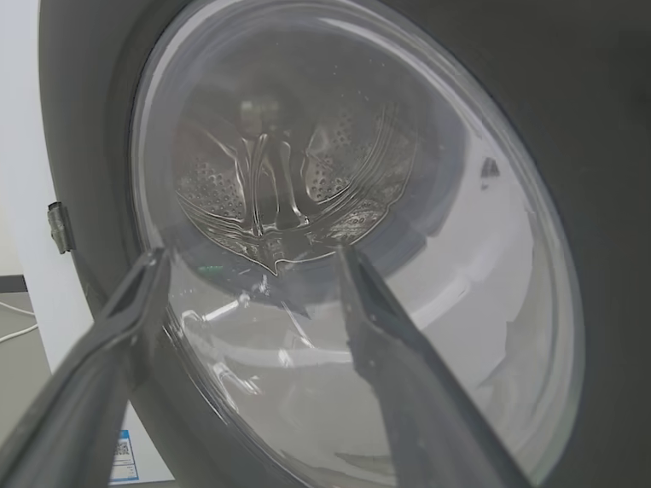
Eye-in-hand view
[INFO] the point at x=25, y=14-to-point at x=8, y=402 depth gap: 405 mm
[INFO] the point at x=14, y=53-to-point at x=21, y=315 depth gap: 613 mm
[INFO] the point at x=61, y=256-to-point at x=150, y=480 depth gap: 186 mm
